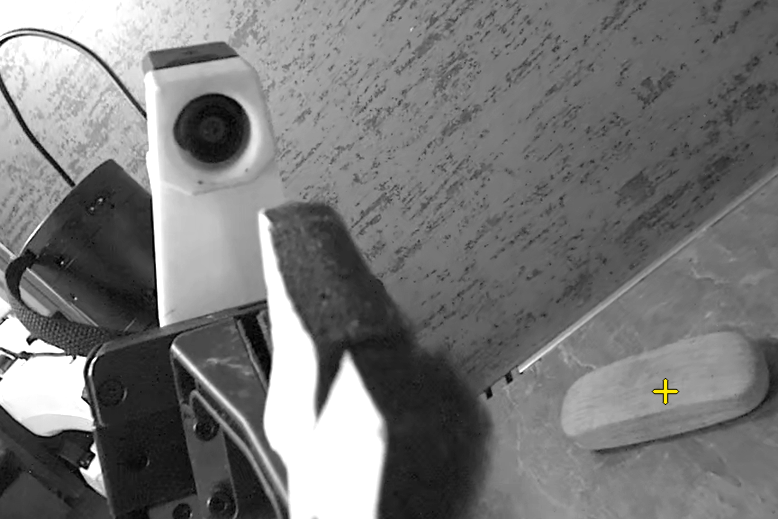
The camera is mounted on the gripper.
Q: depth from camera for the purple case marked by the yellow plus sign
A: About 45.2 cm
